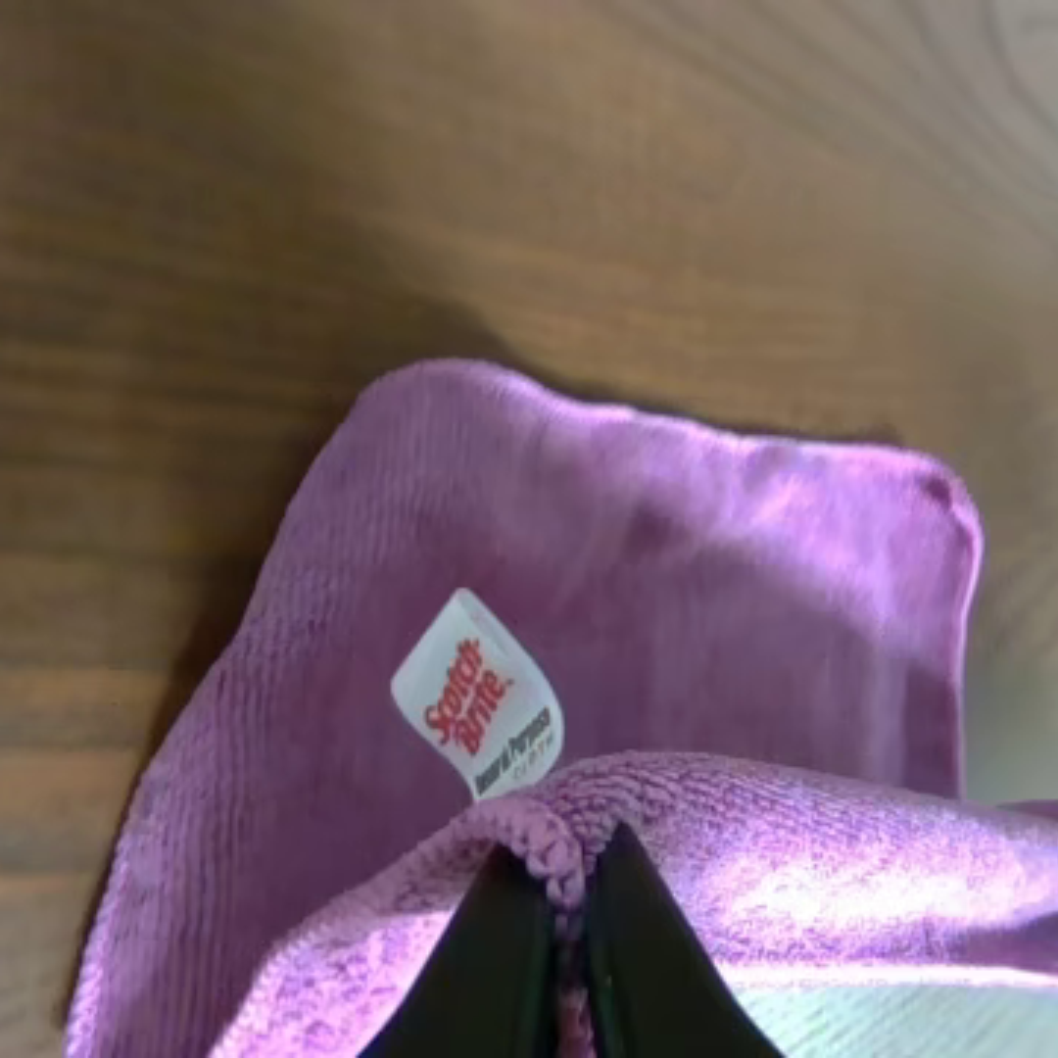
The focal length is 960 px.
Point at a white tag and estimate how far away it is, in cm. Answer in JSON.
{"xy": [474, 695], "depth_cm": 20.9}
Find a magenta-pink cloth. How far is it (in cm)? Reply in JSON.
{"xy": [724, 574], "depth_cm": 26.9}
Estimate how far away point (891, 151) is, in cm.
34.4
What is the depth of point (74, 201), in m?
0.160
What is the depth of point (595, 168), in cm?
24.2
